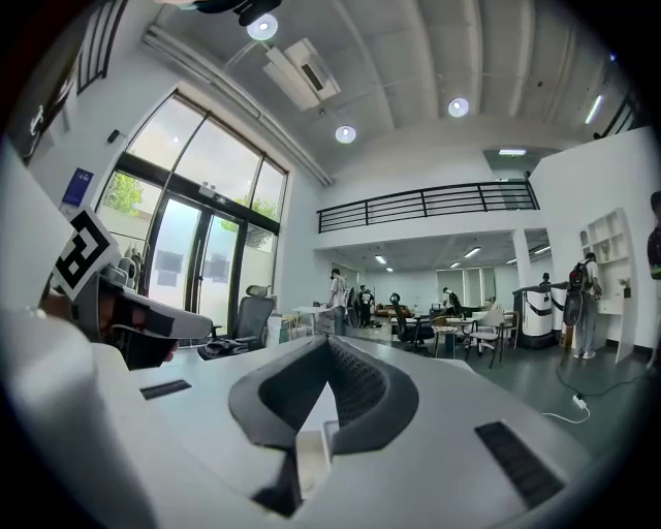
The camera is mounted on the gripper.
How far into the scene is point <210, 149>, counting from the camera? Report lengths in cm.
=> Roughly 220.8 cm.
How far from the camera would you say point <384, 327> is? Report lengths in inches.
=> Approximately 198.1 in.
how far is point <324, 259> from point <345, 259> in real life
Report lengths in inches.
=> I get 55.9 in.
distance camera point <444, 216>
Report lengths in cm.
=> Point <444, 216> sits about 296.8 cm away.
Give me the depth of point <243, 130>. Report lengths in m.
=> It's about 2.654 m away.
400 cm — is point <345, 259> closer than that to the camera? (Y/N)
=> N
